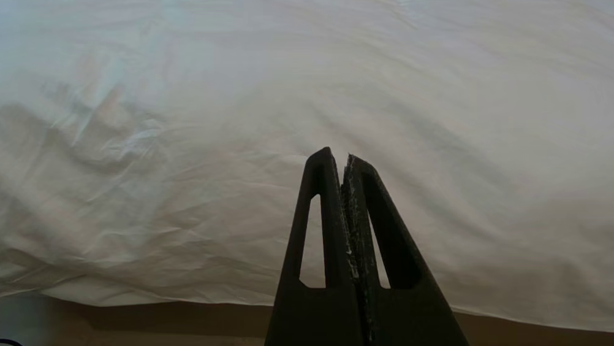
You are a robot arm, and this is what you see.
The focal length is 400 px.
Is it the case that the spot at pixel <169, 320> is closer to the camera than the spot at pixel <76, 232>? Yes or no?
No

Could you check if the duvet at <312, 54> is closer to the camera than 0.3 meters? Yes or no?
No

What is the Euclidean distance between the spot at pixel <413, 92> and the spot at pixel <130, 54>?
0.294 meters

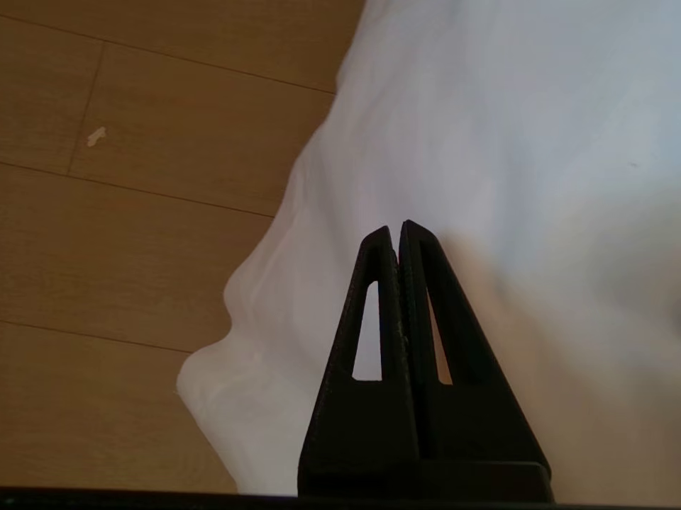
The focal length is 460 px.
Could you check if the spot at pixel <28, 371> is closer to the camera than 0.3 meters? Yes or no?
No

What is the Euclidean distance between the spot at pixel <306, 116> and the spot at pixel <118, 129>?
0.245 meters

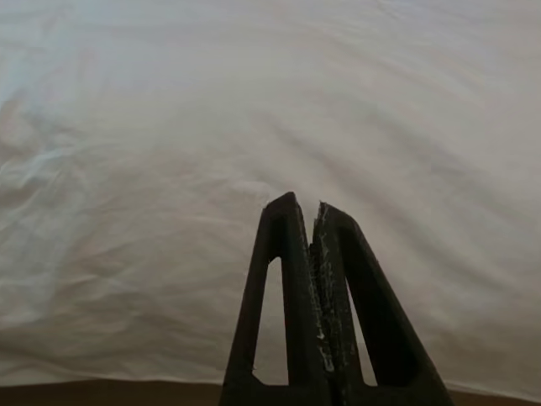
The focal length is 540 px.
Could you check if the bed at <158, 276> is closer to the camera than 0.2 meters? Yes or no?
No

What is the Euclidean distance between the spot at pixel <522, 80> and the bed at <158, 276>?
0.333 meters

